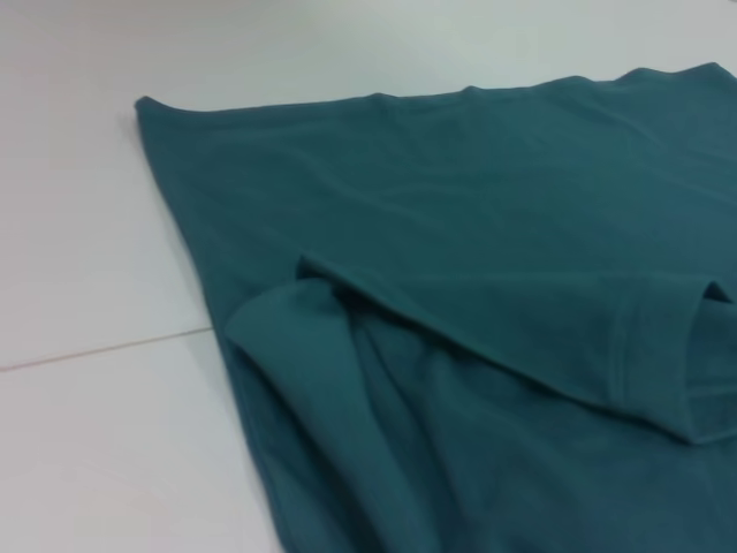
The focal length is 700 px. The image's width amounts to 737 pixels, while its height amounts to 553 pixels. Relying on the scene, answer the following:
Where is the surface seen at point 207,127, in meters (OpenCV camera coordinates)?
(-0.104, -0.105, 0.479)

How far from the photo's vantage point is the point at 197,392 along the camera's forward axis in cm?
28.9

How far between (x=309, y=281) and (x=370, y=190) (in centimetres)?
11.6

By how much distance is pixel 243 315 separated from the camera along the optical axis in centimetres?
31.8

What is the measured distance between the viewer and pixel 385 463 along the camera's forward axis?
26.1 centimetres

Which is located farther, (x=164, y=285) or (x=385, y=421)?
(x=164, y=285)

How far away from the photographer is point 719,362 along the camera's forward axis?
323 millimetres

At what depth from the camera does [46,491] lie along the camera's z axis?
0.807ft

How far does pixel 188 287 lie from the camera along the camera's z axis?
1.129 ft

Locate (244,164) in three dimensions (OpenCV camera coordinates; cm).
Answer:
(-7.4, -7.4, 44.4)

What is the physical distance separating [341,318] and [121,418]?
103 millimetres

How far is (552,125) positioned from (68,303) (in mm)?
365

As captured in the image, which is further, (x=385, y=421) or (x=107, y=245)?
(x=107, y=245)

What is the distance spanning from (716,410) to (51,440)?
10.49 inches

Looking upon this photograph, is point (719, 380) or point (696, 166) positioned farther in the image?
point (696, 166)

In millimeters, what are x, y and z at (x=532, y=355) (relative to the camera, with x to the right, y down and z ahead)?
(77, 33, 316)

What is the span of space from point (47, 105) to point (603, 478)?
435 mm

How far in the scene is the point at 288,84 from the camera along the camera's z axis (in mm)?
564

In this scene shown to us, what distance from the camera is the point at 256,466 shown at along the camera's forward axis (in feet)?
0.855

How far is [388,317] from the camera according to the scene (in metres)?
0.327

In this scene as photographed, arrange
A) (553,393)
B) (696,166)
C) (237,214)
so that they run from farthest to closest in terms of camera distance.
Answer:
(696,166) > (237,214) > (553,393)

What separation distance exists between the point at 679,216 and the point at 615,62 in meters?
0.298

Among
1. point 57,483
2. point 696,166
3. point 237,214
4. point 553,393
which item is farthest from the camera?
point 696,166
